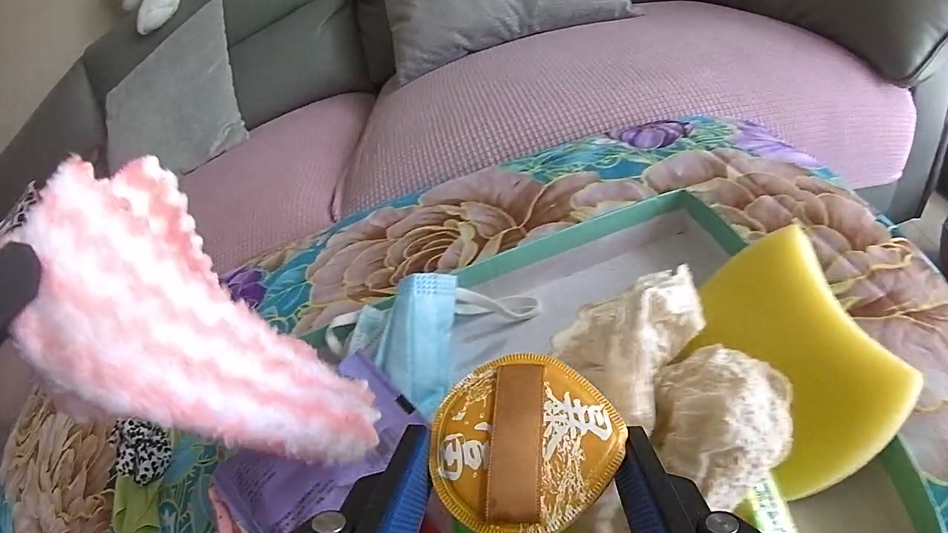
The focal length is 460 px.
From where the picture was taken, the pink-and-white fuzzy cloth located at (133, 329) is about 3.3 inches away.
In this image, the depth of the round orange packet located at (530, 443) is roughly 4.2 inches.
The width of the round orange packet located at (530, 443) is 1.9 inches.
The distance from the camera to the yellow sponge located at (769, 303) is 6.0 inches.
